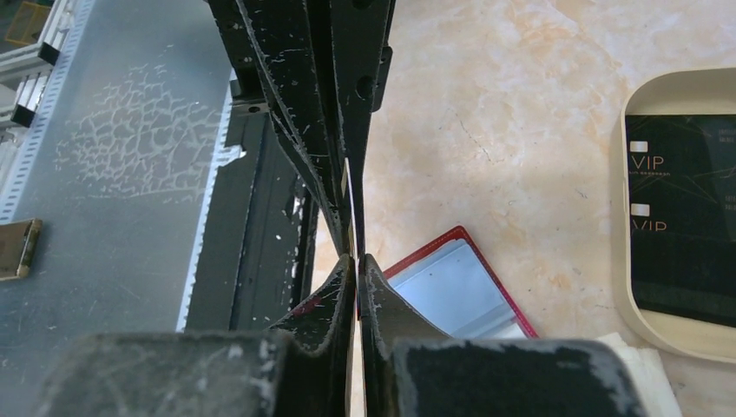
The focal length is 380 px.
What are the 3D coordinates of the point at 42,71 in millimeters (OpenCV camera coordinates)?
(-555, -238, 633)

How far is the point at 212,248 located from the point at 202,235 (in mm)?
21

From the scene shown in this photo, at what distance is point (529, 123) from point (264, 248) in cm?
27.3

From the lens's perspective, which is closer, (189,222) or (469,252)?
(469,252)

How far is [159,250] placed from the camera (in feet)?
1.36

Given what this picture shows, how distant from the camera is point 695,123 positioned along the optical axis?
0.27m

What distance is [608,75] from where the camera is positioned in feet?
1.03

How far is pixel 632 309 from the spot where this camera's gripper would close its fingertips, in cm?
18.5

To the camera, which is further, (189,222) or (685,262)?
(189,222)

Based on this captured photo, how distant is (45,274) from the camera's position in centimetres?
46.6

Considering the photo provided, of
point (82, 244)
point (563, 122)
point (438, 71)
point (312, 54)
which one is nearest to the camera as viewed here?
point (312, 54)

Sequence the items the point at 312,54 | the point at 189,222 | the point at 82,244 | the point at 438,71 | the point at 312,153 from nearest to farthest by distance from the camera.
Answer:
1. the point at 312,54
2. the point at 312,153
3. the point at 438,71
4. the point at 189,222
5. the point at 82,244

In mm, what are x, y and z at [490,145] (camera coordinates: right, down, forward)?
(108, -58, 330)

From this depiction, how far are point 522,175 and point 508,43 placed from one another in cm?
13.9

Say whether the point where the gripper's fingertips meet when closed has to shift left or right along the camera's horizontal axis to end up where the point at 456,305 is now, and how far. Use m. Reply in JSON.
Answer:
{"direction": "right", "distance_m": 0.072}

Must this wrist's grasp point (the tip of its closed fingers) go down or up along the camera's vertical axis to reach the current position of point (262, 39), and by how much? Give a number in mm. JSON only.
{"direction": "up", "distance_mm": 77}

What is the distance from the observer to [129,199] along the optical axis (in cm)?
45.8

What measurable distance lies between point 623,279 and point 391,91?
26.2 centimetres

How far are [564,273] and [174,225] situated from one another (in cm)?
39.1

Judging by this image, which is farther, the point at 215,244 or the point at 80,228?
the point at 80,228

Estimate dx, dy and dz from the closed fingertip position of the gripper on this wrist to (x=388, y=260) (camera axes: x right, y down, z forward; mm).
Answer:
(21, 22, 180)

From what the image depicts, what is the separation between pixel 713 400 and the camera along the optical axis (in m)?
0.23

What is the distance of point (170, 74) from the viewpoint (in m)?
0.51

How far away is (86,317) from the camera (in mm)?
420

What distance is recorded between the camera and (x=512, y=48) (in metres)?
0.35

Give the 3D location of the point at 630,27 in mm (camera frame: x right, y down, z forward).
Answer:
(227, -159, 321)

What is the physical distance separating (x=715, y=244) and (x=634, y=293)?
5.8cm
